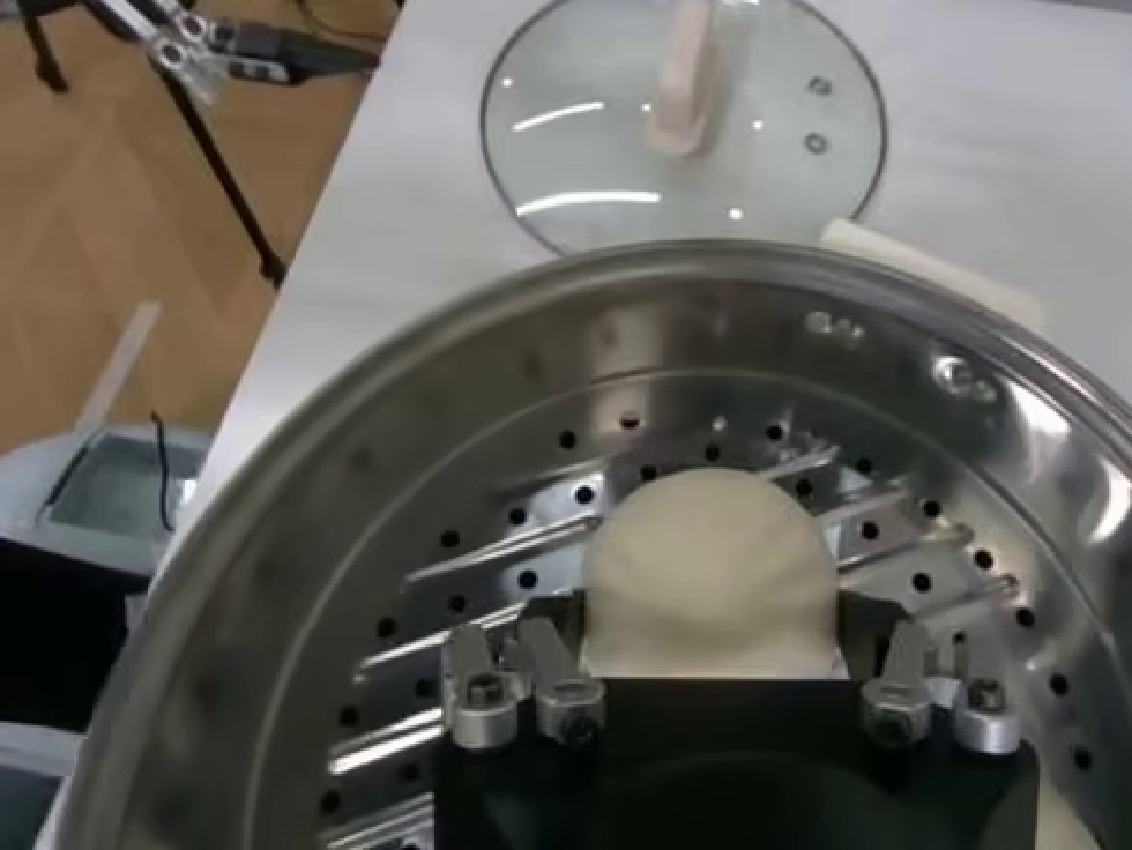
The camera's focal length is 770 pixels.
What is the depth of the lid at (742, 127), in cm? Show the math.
Physical span ~ 27.3 cm
Edges: (483, 127), (883, 127)
Apparent span = 883 - 483 = 400 px
Depth = focal length * physical span / apparent span = 770 * 27.3 / 400 = 52.6 cm
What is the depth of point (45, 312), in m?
1.347
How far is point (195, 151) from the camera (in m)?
1.500
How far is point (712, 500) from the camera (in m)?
0.234
